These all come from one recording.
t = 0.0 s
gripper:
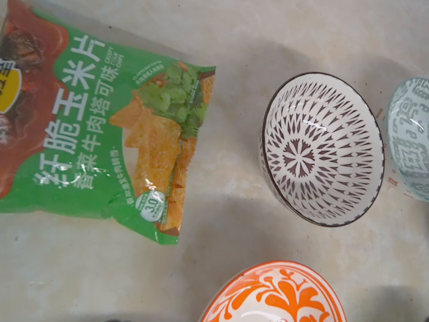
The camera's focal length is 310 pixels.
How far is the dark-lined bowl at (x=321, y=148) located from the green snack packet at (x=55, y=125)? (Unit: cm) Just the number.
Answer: 19.2
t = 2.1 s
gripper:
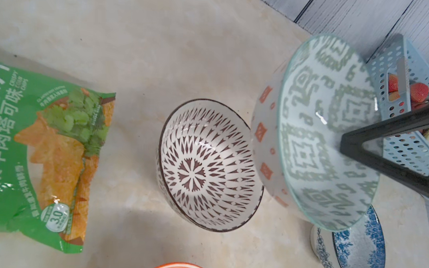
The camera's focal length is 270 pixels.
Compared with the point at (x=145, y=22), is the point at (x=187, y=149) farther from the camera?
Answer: no
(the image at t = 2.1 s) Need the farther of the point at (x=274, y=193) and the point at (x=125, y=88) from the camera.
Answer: point at (x=125, y=88)
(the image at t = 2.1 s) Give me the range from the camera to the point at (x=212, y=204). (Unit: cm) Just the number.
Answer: 25.0
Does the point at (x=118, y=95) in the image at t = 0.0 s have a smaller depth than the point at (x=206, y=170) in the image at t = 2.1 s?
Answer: yes
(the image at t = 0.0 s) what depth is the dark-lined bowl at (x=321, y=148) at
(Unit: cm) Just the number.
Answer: 25.4
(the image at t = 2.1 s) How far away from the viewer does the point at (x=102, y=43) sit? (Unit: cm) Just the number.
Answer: 26.9
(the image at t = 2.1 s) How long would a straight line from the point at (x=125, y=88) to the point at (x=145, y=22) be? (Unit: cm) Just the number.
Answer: 8.5
